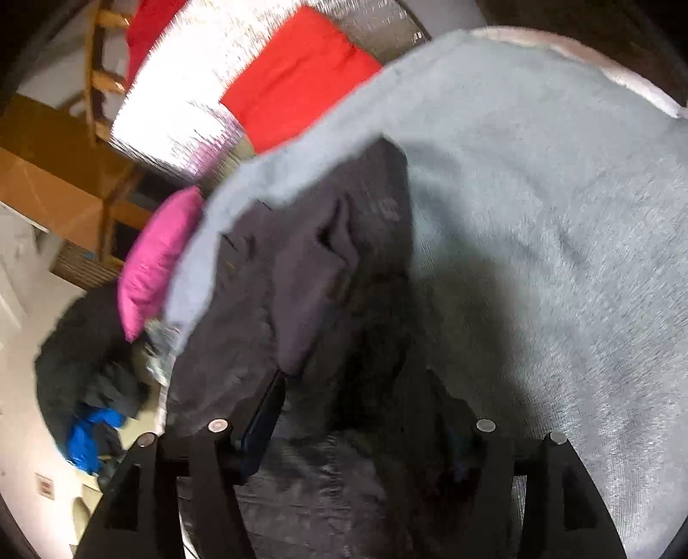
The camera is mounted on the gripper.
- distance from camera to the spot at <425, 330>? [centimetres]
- I'd say 14.7 cm.
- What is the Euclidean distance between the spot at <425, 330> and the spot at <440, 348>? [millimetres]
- My estimate is 14 mm.
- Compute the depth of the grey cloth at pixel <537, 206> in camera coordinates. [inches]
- About 4.6 in.
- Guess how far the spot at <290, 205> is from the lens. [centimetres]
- Close to 29.8 cm.
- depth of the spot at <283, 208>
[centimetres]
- It's about 31.5 cm away.
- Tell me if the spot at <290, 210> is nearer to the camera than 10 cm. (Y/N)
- N
